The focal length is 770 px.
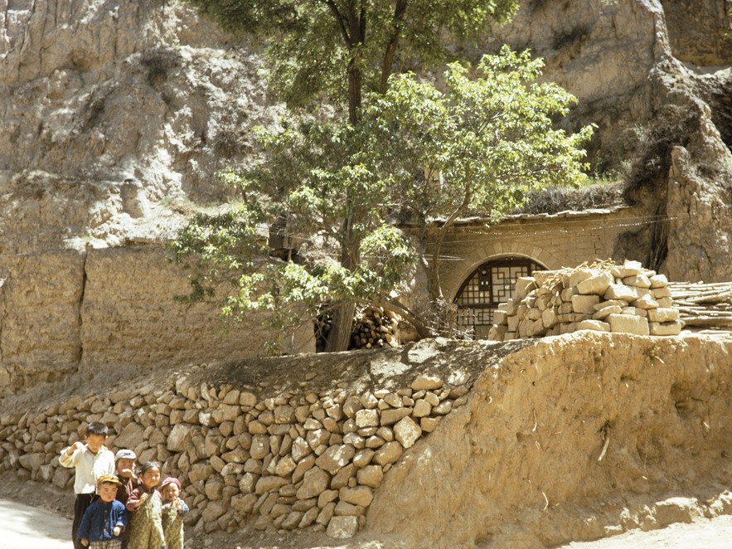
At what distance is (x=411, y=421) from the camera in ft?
23.4

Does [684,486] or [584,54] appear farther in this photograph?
[584,54]

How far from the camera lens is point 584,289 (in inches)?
316

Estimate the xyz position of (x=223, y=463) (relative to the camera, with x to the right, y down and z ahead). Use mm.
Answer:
(-1393, 1851, 7487)

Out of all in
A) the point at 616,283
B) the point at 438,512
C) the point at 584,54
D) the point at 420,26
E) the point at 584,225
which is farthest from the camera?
the point at 584,54

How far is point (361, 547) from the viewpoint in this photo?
6.58 meters

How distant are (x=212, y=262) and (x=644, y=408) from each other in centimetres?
482

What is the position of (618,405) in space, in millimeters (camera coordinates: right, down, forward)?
(2490, 1295, 7634)

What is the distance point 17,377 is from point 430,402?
5291mm

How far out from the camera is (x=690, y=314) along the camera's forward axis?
30.5 ft

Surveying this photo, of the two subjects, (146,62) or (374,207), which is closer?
(374,207)

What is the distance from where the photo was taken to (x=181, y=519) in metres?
6.09

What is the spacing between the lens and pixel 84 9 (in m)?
18.4

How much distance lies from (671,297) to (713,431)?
5.39 ft

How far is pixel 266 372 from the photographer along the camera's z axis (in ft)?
26.1

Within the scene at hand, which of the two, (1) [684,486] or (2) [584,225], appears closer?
(1) [684,486]

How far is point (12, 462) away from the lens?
331 inches

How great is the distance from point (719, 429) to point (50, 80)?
1593 cm

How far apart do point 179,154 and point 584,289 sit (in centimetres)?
1151

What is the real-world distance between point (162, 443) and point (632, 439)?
4729 mm

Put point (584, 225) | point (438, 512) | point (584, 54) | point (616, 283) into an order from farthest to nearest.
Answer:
point (584, 54) > point (584, 225) > point (616, 283) > point (438, 512)

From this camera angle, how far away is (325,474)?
7.08 m

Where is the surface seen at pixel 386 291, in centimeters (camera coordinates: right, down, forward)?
(23, 19, 858)
